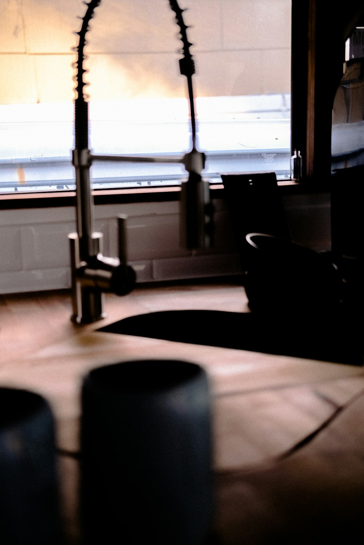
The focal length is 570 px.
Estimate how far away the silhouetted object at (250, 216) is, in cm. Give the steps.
Opposite edges: (222, 175), (245, 270)
True span ≈ 28.2 cm
Span in pixels = √((245 − 222)² + (270 − 175)²) = 98 px
Distance from the camera = focal length × true span ÷ span in pixels = 570 × 28.2 ÷ 98 = 164.0 cm
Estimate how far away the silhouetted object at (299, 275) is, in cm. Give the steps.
Opposite edges: (245, 281), (342, 281)
True span ≈ 16.2 cm
Span in pixels = 342 − 245 = 97 px
Distance from the camera = focal length × true span ÷ span in pixels = 570 × 16.2 ÷ 97 = 95.2 cm
